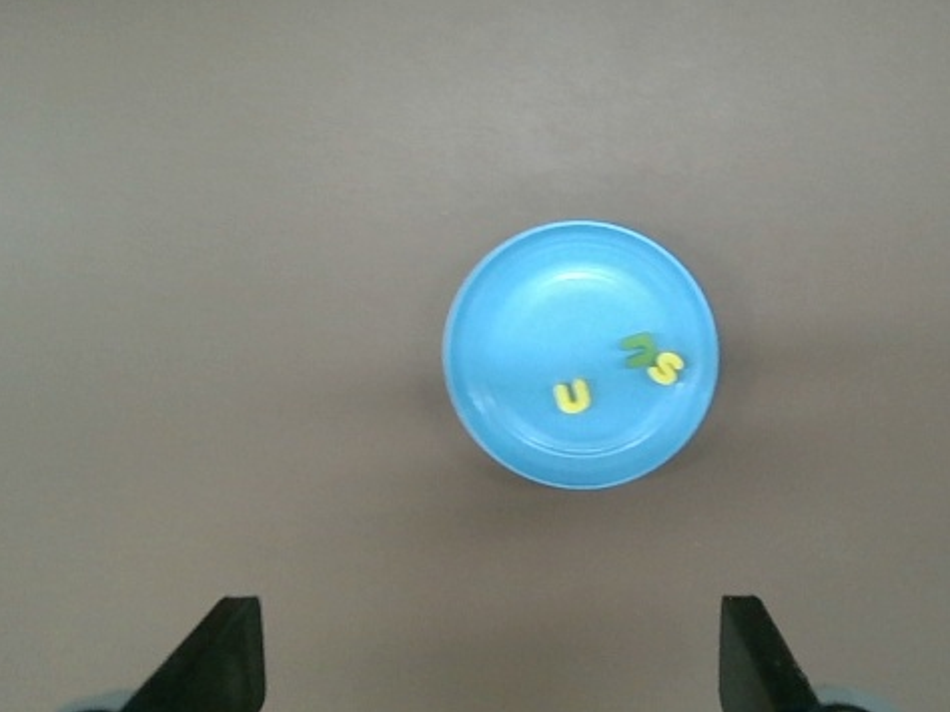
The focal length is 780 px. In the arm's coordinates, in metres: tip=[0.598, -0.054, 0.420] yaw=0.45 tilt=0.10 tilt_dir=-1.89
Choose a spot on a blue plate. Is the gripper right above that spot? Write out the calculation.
Blue plate: pixel (534, 309)
Spot straight below the gripper: (568, 314)
Offset right in the picture ≈ -0.025 m
Offset up in the picture ≈ 0.003 m
Picture right, in the arm's axes = (cos(yaw), sin(yaw)) = (cos(0.45), sin(0.45)) = (0.900, 0.435)
Picture up, in the arm's axes = (-sin(yaw), cos(yaw)) = (-0.435, 0.900)
Move = offset right × picture right + offset up × picture up = -0.025 × (0.900, 0.435) + 0.003 × (-0.435, 0.900) = (-0.024, -0.008) m
Target = tip + move = (0.598, -0.054) + (-0.024, -0.008) = (0.574, -0.062) m
Distance to move = √((-0.024)² + (-0.008)²) = 0.025 m
Lined up (within 0.02 m)? 0.025 ≥ 0.02, so no
